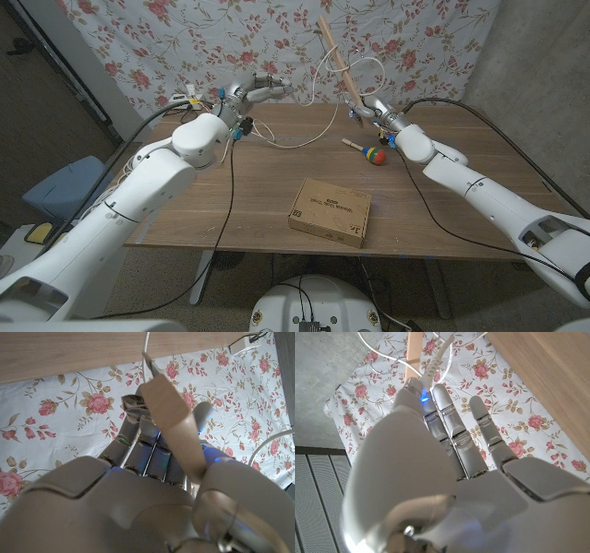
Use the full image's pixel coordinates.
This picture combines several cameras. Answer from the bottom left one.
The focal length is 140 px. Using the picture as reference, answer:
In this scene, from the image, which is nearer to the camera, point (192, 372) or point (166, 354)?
point (166, 354)

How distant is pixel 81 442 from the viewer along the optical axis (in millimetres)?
419

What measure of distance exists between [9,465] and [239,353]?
0.959 meters

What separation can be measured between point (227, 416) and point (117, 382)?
50.6 cm

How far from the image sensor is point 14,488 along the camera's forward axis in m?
0.371

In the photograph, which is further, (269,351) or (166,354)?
(269,351)

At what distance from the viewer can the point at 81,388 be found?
1.356ft

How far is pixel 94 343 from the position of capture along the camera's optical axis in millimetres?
308

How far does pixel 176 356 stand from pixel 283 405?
31.43 inches

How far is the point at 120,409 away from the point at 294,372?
6.507ft

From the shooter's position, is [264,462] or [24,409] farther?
[264,462]

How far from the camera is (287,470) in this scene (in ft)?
2.570

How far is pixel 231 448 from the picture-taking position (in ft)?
2.056

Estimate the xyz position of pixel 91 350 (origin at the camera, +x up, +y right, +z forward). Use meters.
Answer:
(0.192, -0.125, 0.329)

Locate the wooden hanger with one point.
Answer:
(169, 418)

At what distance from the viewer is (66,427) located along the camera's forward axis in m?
0.405

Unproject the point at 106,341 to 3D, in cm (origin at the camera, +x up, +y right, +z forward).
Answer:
(20.3, -8.9, 31.5)

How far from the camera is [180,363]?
53.3 centimetres
